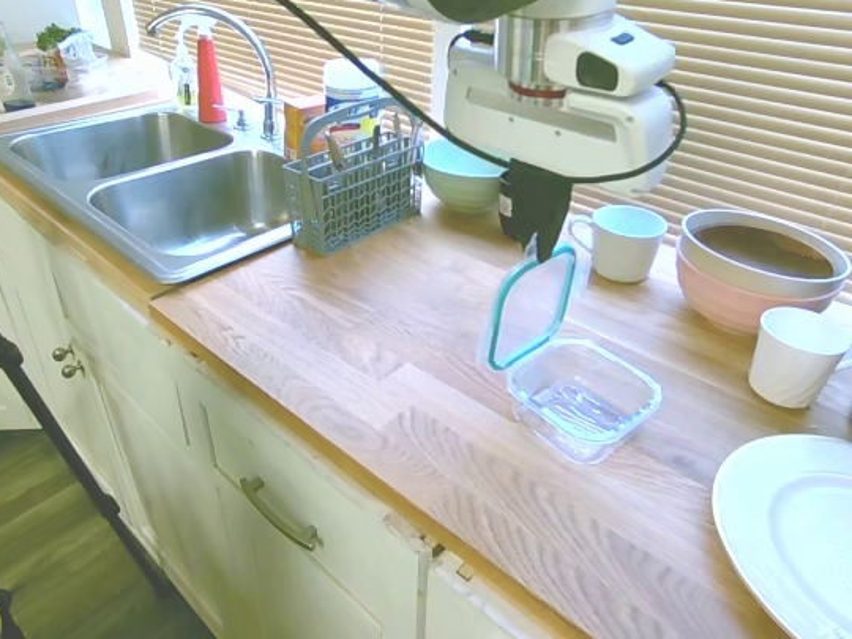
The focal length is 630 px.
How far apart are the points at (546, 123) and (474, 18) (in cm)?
13.1
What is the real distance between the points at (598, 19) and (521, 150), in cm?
12.3
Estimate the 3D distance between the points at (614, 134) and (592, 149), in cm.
2.2
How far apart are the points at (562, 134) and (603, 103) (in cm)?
5.2
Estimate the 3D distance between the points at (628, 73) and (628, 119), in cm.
3.5
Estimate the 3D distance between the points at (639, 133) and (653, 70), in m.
0.041
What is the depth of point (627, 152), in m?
0.446
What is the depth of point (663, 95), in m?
0.430
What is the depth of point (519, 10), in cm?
44.2
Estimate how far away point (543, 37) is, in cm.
43.0
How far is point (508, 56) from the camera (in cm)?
45.5
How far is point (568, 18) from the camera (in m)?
0.420
